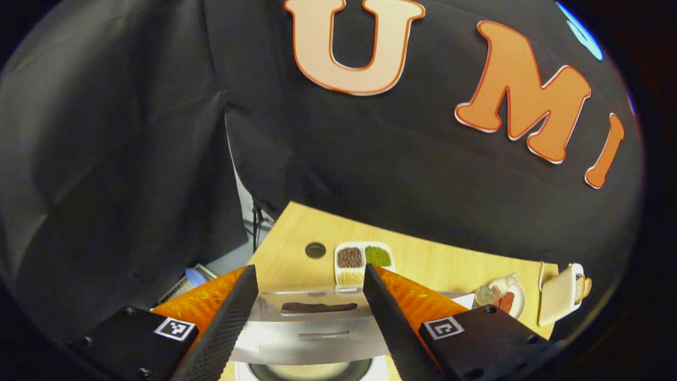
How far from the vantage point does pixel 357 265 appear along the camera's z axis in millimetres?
543

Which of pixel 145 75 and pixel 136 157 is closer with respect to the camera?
pixel 145 75

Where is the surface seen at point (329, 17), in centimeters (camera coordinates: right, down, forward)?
(-0.2, -45.8, 37.4)

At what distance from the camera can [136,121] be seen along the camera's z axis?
1.231ft

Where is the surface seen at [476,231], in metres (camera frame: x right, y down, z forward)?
(0.428, 0.144, 0.586)

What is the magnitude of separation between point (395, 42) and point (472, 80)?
185mm

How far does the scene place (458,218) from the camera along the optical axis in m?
0.590

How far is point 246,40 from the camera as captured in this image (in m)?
0.489

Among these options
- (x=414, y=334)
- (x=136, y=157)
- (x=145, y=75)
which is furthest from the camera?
(x=136, y=157)

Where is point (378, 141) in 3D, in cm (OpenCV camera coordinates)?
(10.5, -14.0, 55.7)

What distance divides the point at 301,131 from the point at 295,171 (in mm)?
206

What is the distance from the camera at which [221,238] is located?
3.398 ft

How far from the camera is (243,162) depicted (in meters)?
0.870

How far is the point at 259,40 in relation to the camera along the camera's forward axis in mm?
488

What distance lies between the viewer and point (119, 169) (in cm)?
36.2

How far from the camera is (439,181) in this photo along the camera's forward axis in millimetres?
544

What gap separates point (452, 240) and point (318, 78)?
0.684 m

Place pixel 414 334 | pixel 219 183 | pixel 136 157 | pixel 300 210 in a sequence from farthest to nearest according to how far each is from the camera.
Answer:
pixel 219 183 > pixel 300 210 > pixel 136 157 > pixel 414 334

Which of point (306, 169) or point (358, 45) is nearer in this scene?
point (358, 45)

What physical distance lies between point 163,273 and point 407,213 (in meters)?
0.923

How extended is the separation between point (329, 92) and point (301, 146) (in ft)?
0.786

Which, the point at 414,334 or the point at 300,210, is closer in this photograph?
the point at 414,334

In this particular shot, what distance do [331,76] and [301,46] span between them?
0.424ft
